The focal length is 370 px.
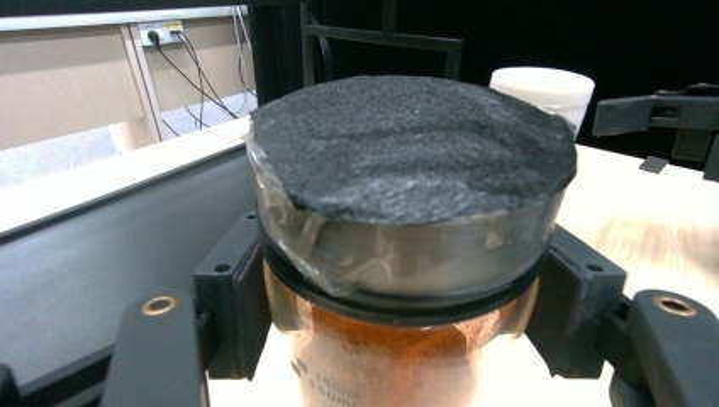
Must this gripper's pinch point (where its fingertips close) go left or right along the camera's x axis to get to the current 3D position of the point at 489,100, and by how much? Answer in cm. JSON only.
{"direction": "right", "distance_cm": 2.3}

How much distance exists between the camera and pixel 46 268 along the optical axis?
278 mm

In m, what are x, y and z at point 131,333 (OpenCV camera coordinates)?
(-0.041, 0.023, 0.065)

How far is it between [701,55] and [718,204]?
52.6cm

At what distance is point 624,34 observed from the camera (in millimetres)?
774

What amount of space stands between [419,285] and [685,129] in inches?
12.29

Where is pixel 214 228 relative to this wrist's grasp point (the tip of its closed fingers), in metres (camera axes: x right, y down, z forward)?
(-0.136, 0.015, 0.208)

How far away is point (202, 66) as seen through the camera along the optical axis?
5.197 ft

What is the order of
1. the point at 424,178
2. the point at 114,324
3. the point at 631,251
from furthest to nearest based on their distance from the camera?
the point at 631,251, the point at 114,324, the point at 424,178

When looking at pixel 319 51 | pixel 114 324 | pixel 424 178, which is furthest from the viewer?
pixel 319 51

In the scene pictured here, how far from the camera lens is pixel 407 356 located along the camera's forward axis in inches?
2.78

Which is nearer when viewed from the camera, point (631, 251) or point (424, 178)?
point (424, 178)

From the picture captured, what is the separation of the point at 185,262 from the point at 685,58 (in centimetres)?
96.0

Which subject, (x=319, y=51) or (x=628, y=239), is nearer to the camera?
(x=628, y=239)

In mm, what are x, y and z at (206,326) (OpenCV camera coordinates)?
(-31, 25, 75)

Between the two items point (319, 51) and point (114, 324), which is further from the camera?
point (319, 51)

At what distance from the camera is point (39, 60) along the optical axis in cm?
120.8

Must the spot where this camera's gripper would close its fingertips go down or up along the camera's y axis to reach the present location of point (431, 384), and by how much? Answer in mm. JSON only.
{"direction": "down", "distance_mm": 30}

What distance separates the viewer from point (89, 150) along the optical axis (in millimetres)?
1718

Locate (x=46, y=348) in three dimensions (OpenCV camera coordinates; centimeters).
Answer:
(-18.7, 8.8, 22.0)

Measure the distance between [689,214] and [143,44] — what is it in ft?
5.472

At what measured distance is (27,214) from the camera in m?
0.345

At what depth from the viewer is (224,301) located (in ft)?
0.257

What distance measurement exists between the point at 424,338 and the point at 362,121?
46mm

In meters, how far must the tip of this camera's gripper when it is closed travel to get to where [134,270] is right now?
0.246

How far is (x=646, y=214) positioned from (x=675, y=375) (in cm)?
39.3

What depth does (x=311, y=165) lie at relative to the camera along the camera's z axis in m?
0.067
